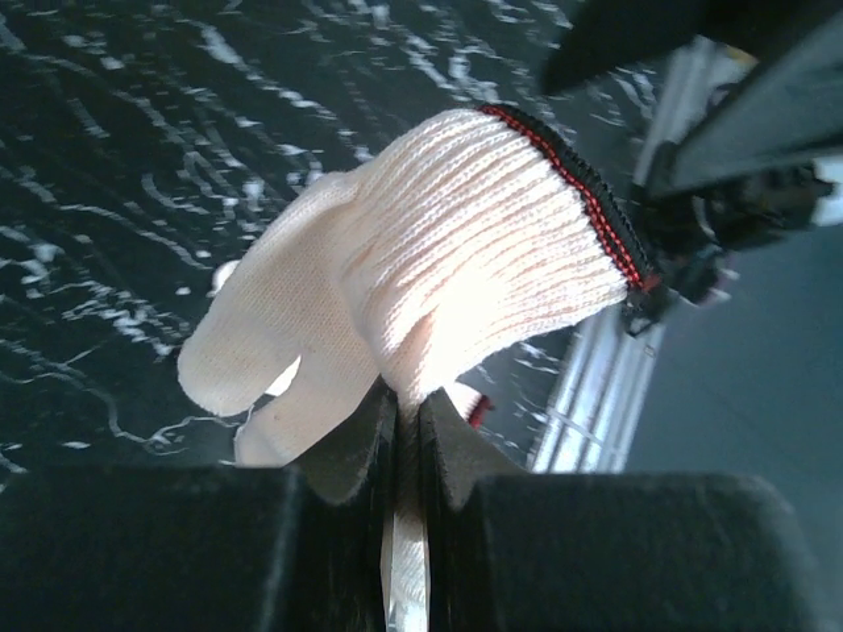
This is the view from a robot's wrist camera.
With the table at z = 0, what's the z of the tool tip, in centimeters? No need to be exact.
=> I'd estimate 21 cm.
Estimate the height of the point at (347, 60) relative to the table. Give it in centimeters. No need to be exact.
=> Its height is 0 cm.
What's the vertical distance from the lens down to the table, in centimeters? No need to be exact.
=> The camera is at 34 cm.
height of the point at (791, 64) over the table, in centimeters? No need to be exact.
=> It's 28 cm up.
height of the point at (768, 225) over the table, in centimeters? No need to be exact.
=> Its height is 12 cm.
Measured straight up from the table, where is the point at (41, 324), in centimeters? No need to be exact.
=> It's 0 cm up.
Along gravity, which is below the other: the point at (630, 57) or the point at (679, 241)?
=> The point at (679, 241) is lower.
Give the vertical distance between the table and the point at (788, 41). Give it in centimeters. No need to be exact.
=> It's 28 cm up.
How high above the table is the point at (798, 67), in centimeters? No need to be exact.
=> It's 28 cm up.
